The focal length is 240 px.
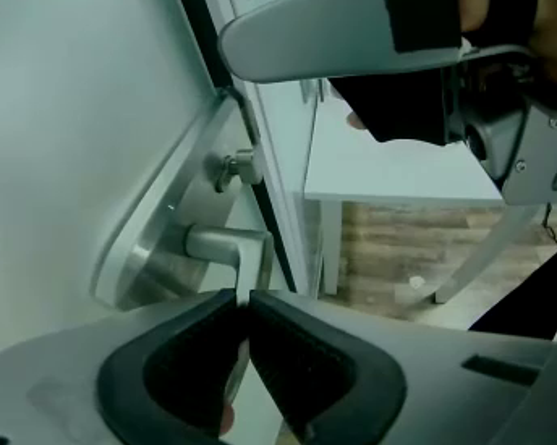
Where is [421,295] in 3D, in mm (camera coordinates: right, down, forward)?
(613, 326, 1015)

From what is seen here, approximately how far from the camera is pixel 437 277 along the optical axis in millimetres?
1043

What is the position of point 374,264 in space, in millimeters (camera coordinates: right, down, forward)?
(437, 198, 1121)

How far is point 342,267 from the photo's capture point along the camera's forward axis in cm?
113.0

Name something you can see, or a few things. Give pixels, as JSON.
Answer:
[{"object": "oval plate", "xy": [151, 233]}]

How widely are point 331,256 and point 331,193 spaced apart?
1.111 feet

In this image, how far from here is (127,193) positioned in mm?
120

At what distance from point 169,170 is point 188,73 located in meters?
0.078

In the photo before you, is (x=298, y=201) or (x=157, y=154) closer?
(x=157, y=154)

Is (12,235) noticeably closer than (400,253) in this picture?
Yes

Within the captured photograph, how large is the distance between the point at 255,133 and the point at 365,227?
1.104 metres

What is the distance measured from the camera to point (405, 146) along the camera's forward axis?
0.515m

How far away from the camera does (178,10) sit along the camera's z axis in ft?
0.401

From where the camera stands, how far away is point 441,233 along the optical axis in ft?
3.770

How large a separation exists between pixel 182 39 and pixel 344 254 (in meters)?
1.134

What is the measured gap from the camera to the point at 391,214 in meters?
1.243

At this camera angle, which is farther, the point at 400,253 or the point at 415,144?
the point at 400,253

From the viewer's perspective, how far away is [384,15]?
49 millimetres
